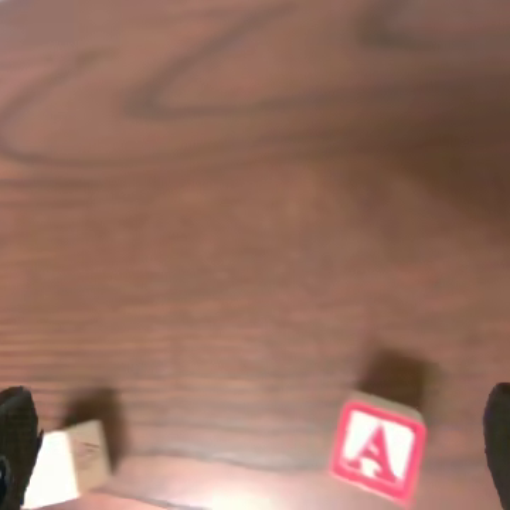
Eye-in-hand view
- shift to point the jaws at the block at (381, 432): Right by 48 millimeters; down by 63 millimeters.
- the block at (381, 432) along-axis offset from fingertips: 59 millimeters.
